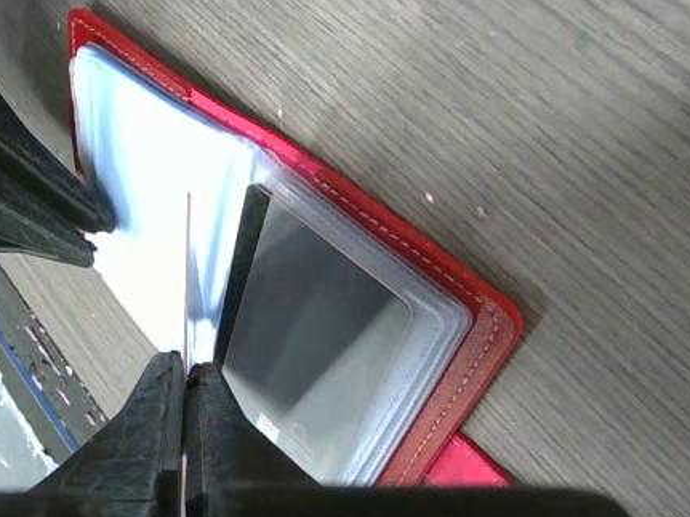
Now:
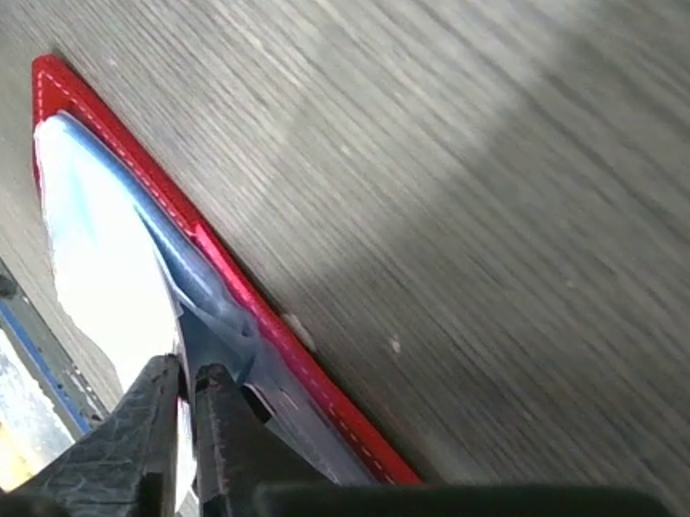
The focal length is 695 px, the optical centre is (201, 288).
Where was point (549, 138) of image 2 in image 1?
out of view
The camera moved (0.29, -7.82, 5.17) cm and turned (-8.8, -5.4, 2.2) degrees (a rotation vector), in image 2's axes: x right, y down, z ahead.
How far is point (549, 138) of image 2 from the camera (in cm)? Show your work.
Same point in image 1: out of view, so can't triangulate
Depth ≈ 6.8 cm
